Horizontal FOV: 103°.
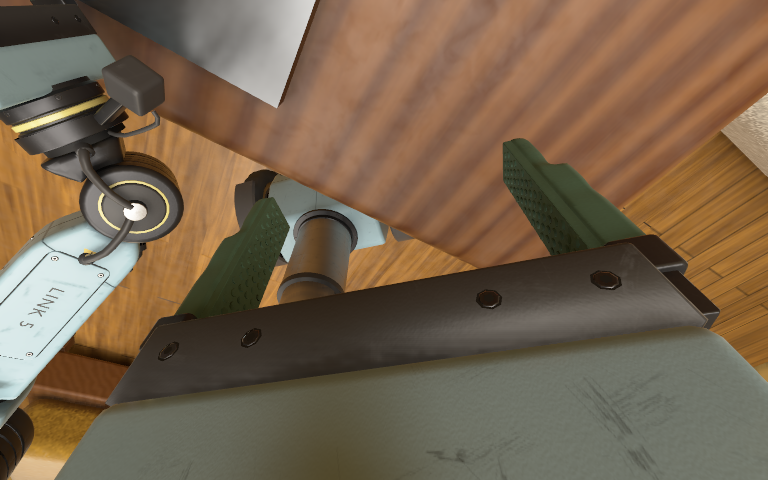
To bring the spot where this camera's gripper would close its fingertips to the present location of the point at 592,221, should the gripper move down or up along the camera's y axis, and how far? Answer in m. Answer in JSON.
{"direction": "down", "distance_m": 0.020}

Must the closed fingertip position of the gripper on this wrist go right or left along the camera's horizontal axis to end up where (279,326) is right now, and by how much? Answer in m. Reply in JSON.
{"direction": "left", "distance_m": 0.024}

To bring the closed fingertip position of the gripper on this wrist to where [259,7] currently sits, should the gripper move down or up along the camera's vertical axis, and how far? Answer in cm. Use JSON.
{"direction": "up", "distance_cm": 16.7}

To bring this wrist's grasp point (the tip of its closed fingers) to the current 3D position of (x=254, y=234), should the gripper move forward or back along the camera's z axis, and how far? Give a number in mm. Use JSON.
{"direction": "back", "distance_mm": 21}

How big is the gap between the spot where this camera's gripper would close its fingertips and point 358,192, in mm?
245

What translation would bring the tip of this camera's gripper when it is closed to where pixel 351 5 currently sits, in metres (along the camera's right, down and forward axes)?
(-0.030, -0.183, 0.122)

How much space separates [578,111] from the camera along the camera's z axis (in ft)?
1.08

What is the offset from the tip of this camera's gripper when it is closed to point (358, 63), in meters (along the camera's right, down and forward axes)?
(-0.026, -0.148, 0.151)

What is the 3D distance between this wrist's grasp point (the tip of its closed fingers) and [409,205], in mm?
256

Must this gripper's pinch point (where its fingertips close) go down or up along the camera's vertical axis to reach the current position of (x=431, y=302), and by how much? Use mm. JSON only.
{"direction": "down", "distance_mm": 38}

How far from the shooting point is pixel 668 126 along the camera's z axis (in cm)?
34.1

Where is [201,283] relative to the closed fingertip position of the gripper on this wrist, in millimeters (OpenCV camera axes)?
(-66, 41, -41)

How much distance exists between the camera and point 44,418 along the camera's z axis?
1.66 metres

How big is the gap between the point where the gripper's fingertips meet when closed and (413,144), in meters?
0.22

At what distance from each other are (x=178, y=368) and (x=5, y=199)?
1.99m

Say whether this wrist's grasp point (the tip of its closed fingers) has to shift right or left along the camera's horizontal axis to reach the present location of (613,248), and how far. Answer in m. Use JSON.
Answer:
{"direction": "right", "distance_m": 0.044}

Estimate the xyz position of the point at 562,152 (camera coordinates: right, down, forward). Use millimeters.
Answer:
(208, -102, 359)

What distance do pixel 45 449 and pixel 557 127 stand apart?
2625 millimetres

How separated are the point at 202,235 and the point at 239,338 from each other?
1.57m

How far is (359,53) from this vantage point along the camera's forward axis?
29.6cm
